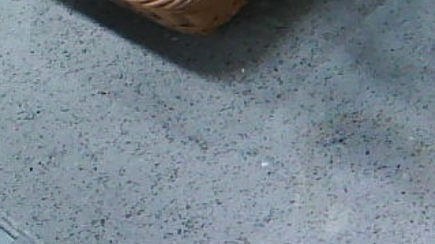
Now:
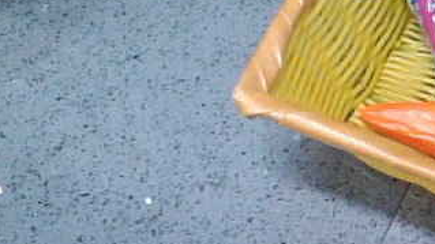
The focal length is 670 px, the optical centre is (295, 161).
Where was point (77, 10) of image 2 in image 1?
[289, 92]
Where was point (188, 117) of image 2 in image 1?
[388, 204]
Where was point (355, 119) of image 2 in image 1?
out of view
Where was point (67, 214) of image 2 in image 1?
out of view
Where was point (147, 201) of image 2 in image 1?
out of view
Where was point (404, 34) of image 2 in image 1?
out of view
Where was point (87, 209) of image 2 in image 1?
out of view
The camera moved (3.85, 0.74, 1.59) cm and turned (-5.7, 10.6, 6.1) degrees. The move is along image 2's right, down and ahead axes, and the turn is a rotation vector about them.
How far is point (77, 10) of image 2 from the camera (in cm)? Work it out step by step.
In image 1: (289, 92)
Lens distortion: small
Without the rotation = (289, 92) rotated by (5.7, -10.6, -6.1) degrees = (151, 29)
Shift in x = 151 - 77 = 74 px
Pixels from centre = 151 - 295 = -144 px
Depth = (focal length · move right - pixels from centre · move ahead) / shift = (670 · 3.85 - (-144) · 1.59) / 74 = (2579.5 - (-228.96)) / 74 = 2808.46 / 74 = 38.0 cm
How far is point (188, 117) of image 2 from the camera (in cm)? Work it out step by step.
In image 1: (388, 204)
Lens distortion: small
Without the rotation = (388, 204) rotated by (5.7, -10.6, -6.1) degrees = (264, 134)
Shift in x = 264 - 188 = 76 px
Pixels from centre = 264 - 295 = -31 px
Depth = (focal length · move right - pixels from centre · move ahead) / shift = (670 · 3.85 - (-31) · 1.59) / 76 = (2579.5 - (-49.29)) / 76 = 2628.79 / 76 = 34.6 cm
